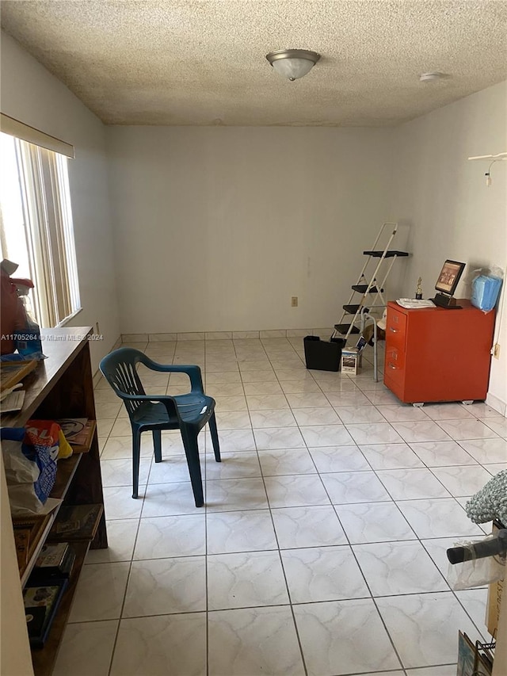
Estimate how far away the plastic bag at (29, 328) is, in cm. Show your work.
Edges: (19, 280), (30, 358)
Physical size ≈ 24.4 cm
Size in the image = sqrt((30 - 19)^2 + (358 - 280)^2) = 79 px
Focal length ≈ 500 px
Distance from the camera = focal length * physical size / size in the image = 500 * 24.4 / 79 = 154.4 cm
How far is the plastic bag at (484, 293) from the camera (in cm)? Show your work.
Edges: (486, 270), (486, 313)
Physical size ≈ 29.1 cm
Size in the image = 313 - 270 = 43 px
Distance from the camera = focal length * physical size / size in the image = 500 * 29.1 / 43 = 338.4 cm
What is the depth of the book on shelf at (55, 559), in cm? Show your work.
Edges: (36, 561), (74, 561)
Physical size ≈ 13.4 cm
Size in the image = 74 - 36 = 38 px
Distance from the camera = focal length * physical size / size in the image = 500 * 13.4 / 38 = 176.3 cm
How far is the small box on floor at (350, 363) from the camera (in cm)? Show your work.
Edges: (350, 347), (350, 375)
Physical size ≈ 24.6 cm
Size in the image = 375 - 347 = 28 px
Distance from the camera = focal length * physical size / size in the image = 500 * 24.6 / 28 = 439.3 cm
